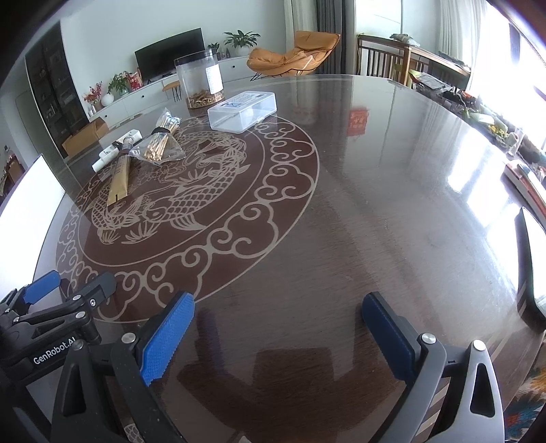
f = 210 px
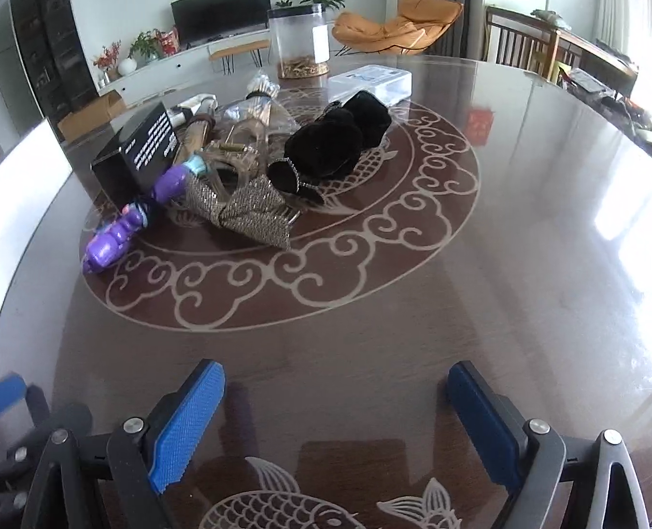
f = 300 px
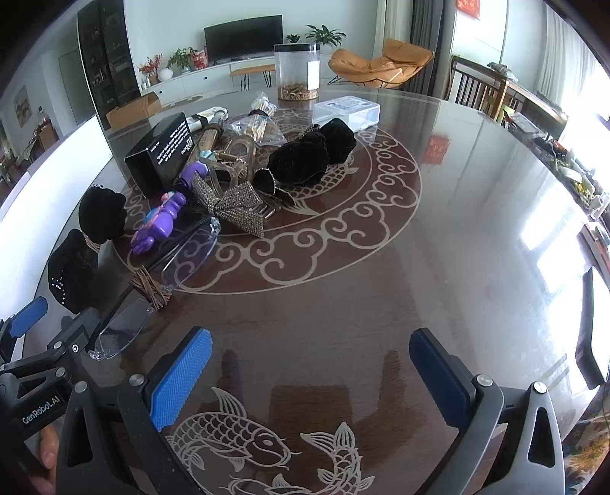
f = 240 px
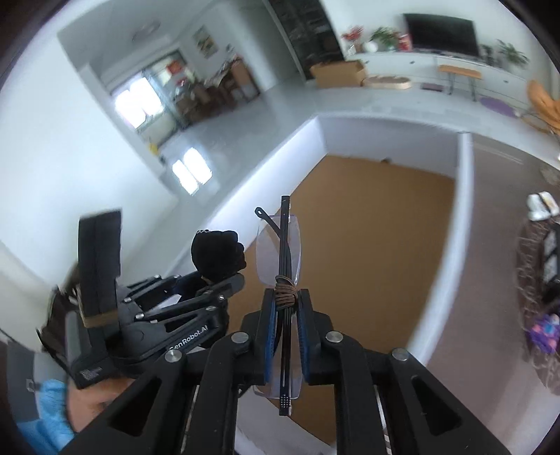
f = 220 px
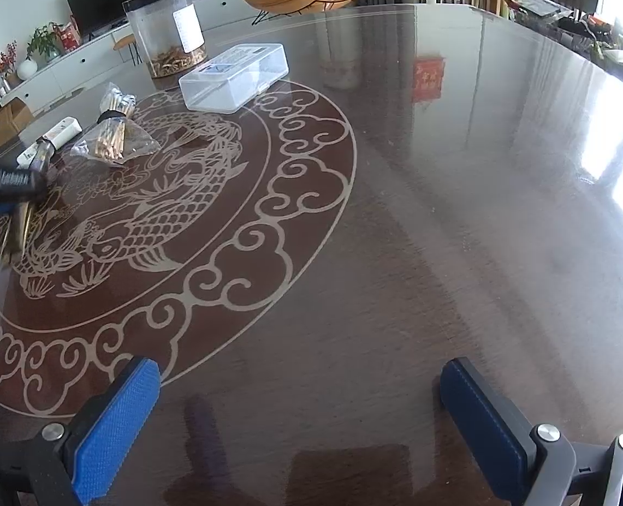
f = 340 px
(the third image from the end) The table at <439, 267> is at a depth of 156mm.
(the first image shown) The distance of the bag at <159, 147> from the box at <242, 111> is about 113mm.
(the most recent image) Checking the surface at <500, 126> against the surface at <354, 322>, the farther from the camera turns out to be the surface at <500, 126>.
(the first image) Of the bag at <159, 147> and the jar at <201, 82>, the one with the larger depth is the jar.
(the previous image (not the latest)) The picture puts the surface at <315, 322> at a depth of 89mm.
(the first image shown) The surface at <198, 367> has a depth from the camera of 98mm.
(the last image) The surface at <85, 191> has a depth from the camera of 221mm.
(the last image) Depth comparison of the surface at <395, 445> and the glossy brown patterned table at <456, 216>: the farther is the glossy brown patterned table at <456, 216>.
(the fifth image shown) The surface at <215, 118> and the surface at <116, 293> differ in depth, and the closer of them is the surface at <116, 293>.
